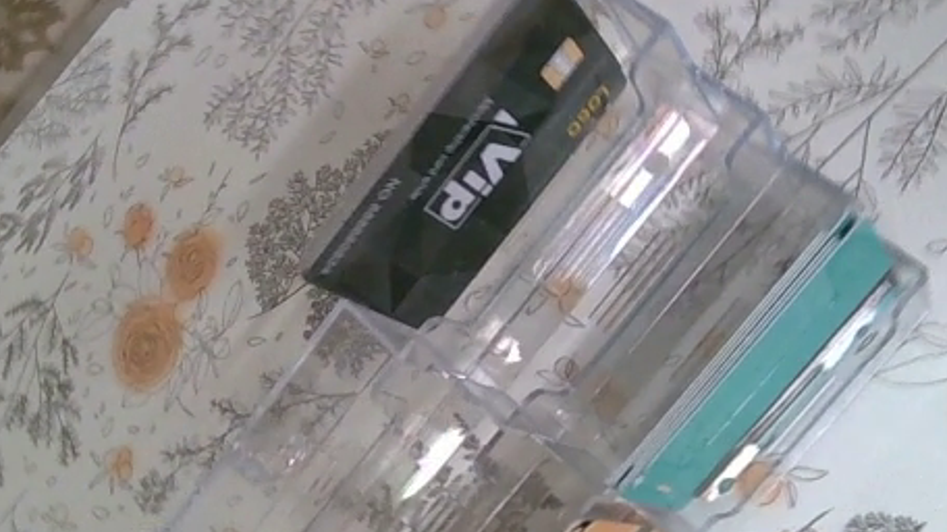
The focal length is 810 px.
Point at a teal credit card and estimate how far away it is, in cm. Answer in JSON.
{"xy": [765, 362], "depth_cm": 21.0}
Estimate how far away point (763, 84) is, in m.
0.27
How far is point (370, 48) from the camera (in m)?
0.33
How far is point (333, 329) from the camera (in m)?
0.32
